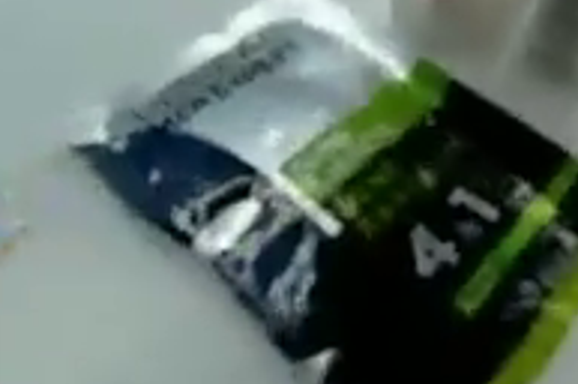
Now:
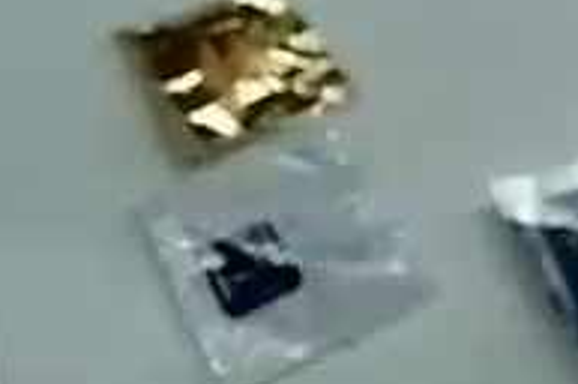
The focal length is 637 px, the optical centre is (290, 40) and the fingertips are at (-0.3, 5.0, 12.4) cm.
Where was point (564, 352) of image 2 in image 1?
[159, 241]
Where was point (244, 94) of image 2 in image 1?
out of view
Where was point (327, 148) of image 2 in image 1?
out of view
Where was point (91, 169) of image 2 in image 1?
out of view
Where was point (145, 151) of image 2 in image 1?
out of view
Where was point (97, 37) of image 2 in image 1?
out of view
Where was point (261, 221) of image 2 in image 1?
out of view
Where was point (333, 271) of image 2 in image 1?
out of view
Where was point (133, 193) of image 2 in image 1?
out of view
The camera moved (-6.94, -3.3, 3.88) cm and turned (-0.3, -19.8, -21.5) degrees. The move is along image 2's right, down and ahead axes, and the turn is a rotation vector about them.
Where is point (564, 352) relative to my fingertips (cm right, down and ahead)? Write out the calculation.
Same point in image 1: (159, 241)
Lens distortion: too large to triangulate
Depth by eye ~ 14.4 cm
Right of the camera ~ 7.3 cm
Down from the camera ~ 8.3 cm
From the fingertips = (right, down, depth) - fingertips = (7.3, 8.3, 14.4) - (-0.3, 5.0, 12.4) = (7.6, 3.3, 2.0) cm
Between the fingers? no
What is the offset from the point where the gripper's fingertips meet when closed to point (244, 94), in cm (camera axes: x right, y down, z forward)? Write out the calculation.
Same point in image 1: out of view, so can't triangulate
Depth by eye ~ 20.3 cm
Right of the camera = (x - centre x) * depth / focal length = (244 - 290) * 20.3 / 637 = -1.5 cm
Down from the camera = (y - centre y) * depth / focal length = (94 - 40) * 20.3 / 637 = 1.7 cm
From the fingertips = (right, down, depth) - fingertips = (-1.5, 1.7, 20.3) - (-0.3, 5.0, 12.4) = (-1.2, -3.3, 7.9) cm
Between the fingers? no
